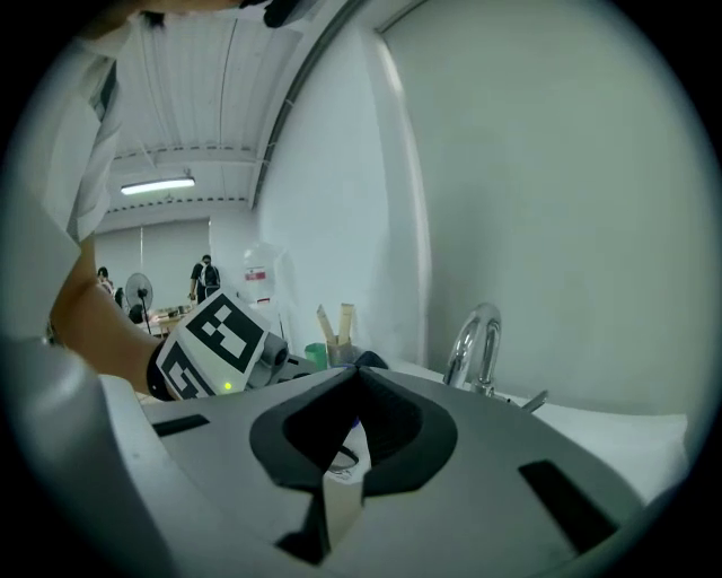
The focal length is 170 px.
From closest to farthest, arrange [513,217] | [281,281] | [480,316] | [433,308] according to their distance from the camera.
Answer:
[480,316], [513,217], [433,308], [281,281]

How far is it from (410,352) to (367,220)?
0.45 m

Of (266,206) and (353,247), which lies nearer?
(353,247)

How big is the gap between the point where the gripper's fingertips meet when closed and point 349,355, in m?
0.45

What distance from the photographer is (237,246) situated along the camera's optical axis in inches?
114.88

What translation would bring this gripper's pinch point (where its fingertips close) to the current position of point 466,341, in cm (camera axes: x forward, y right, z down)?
(4.8, 11.7, 0.6)

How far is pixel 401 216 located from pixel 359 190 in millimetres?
172

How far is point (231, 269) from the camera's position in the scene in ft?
9.38

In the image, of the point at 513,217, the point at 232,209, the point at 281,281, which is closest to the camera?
the point at 513,217

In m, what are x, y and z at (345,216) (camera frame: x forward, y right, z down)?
(0.591, -0.052, -0.248)

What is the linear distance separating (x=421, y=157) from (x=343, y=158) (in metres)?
0.29

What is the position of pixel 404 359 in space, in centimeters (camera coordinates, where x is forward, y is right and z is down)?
(50.4, 14.0, 23.8)

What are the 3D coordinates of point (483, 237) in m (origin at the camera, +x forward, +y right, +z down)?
(0.385, 0.327, -0.124)

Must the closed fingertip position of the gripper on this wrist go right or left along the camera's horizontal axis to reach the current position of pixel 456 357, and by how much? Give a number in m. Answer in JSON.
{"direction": "right", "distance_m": 0.106}

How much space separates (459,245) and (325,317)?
46.3 centimetres

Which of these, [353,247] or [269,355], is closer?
[269,355]

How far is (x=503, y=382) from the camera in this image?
0.35m

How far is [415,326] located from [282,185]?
151.1 centimetres

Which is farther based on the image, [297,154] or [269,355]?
[297,154]

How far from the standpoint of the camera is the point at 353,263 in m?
0.58

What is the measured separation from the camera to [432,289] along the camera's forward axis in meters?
0.53

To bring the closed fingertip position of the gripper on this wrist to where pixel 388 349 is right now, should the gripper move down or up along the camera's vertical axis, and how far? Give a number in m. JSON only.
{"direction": "down", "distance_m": 0.144}

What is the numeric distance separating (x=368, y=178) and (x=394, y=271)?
29.9 centimetres

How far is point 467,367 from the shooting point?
15.0 cm

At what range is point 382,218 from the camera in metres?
0.45

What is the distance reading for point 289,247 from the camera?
1210mm

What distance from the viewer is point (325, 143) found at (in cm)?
65.7
